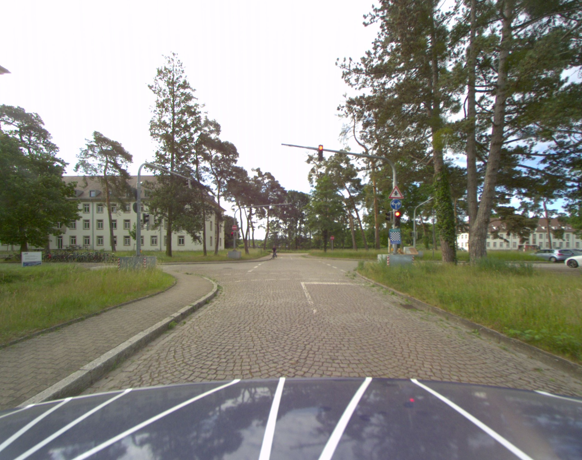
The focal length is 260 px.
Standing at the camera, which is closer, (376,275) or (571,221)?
(376,275)

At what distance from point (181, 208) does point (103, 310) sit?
25820 millimetres

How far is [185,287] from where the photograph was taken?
10.2 metres

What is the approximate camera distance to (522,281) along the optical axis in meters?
9.40

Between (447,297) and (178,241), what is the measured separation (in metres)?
55.1

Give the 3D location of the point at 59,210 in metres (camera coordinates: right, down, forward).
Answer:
(-23.86, -2.00, 25.75)

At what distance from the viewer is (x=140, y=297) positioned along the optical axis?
728cm

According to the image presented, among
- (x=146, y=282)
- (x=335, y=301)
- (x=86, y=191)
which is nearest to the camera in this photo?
(x=335, y=301)

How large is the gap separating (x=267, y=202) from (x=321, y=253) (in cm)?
1412

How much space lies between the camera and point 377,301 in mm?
8038

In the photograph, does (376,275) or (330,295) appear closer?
(330,295)

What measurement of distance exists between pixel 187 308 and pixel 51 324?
2.67 metres

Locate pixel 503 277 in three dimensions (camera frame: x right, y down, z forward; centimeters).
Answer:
(837, 190, 1029)

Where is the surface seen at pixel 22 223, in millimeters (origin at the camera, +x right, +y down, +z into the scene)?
(-27390, -614, 25232)

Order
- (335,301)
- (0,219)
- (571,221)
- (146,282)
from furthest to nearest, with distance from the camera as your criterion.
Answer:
(571,221) > (0,219) > (146,282) > (335,301)

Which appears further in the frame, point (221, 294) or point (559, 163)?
point (559, 163)

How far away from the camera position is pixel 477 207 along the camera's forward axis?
47.2 feet

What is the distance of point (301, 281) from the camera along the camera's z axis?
40.4 feet

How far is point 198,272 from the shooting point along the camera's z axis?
675 inches

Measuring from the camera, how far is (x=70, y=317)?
5.02m

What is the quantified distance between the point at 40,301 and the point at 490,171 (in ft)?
61.7

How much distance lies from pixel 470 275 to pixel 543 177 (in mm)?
9660

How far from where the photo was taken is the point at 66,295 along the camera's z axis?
6.74 meters
